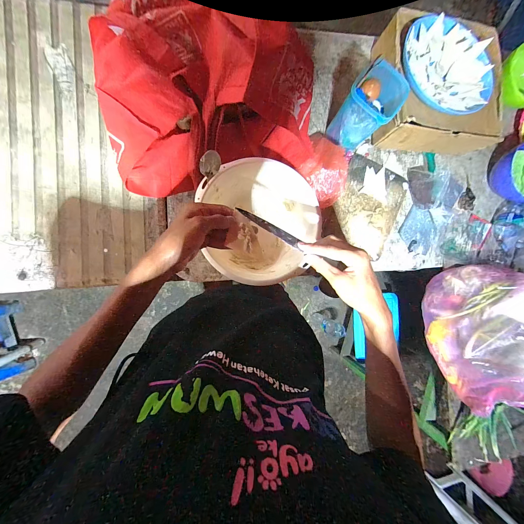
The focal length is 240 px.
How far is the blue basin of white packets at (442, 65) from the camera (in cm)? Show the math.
Opposite edges: (443, 14), (443, 113)
True size ≈ 21.1 cm
Apparent size = 113 - 14 = 99 px
Distance = focal length * true size / apparent size = 240 * 21.1 / 99 = 51.2 cm
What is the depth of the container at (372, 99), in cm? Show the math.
Opposite edges: (396, 69), (339, 145)
True size ≈ 20.4 cm
Apparent size = sqrt((396 - 339)^2 + (145 - 69)^2) = 95 px
Distance = focal length * true size / apparent size = 240 * 20.4 / 95 = 51.5 cm
